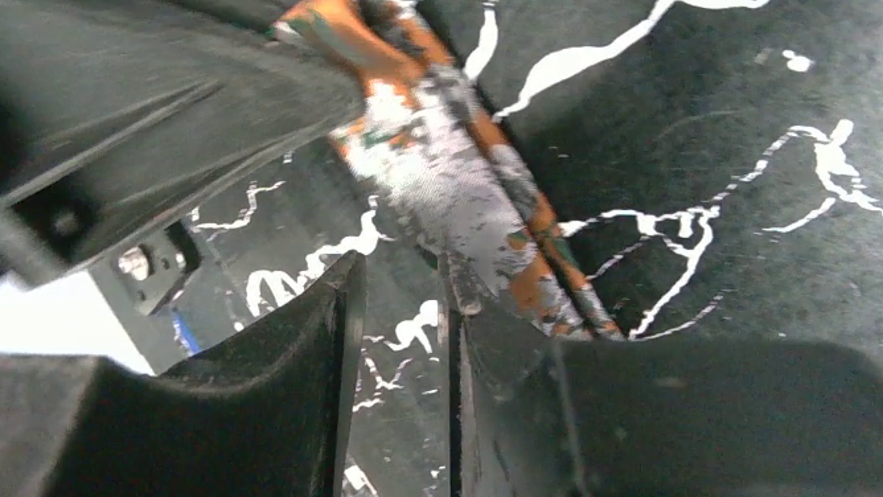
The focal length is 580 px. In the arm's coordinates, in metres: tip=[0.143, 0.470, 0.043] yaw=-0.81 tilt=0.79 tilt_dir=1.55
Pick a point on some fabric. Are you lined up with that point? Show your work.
Fabric: pixel (424, 148)
Going straight down, the gripper lands at: (422, 247)
Error right in the picture ~ 0.001 m
Error up in the picture ~ 0.028 m
Picture right, in the arm's axes = (cos(yaw), sin(yaw)) = (cos(-0.81), sin(-0.81)) = (0.689, -0.724)
Picture up, in the arm's axes = (-sin(yaw), cos(yaw)) = (0.724, 0.689)
Move = error right * picture right + error up * picture up = 0.001 * (0.689, -0.724) + 0.028 * (0.724, 0.689) = (0.021, 0.019) m
Goal = tip + move = (0.143, 0.470) + (0.021, 0.019) = (0.164, 0.489) m
Length of the move = sqrt(0.021**2 + 0.019**2) = 0.028 m
Lined up (within 0.02 m)? 0.028 >= 0.02, so no
